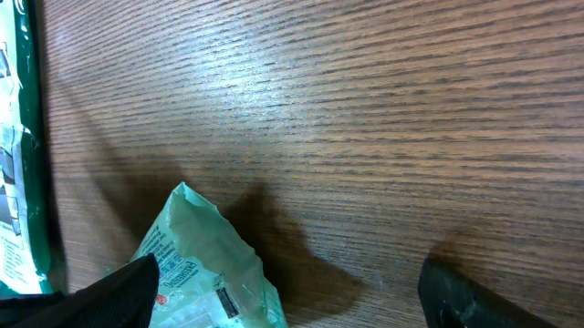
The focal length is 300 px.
Excluding the object nearer the left edge of the view, which one remains, the green packet at pixel (25, 251) or the mint wipes pack at pixel (217, 294)? the mint wipes pack
Considering only the barcode at pixel (230, 309) and the green packet at pixel (25, 251), is the barcode at pixel (230, 309) in the foreground or the background? the foreground
Suppose a robot drags the green packet at pixel (25, 251) a little to the left. Relative to the image, is that toward the centre or away from the centre? away from the centre
